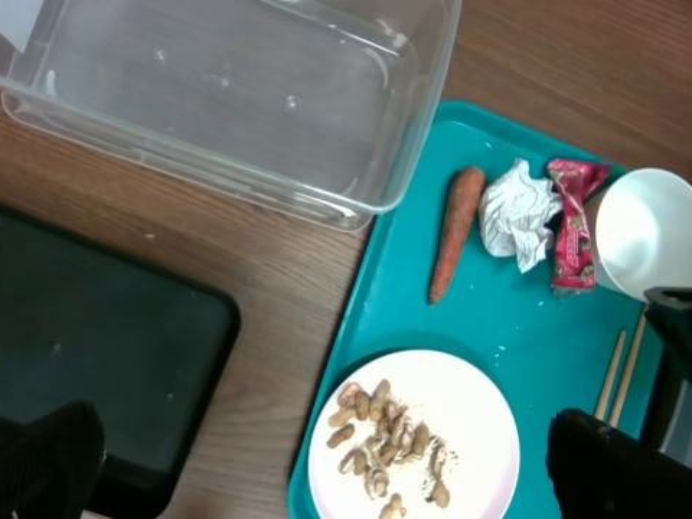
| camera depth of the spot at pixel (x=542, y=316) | 45.0 cm |
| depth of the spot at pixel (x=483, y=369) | 43.6 cm |
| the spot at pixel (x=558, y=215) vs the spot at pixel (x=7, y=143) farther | the spot at pixel (x=558, y=215) |
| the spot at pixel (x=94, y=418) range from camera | 9.2 cm |
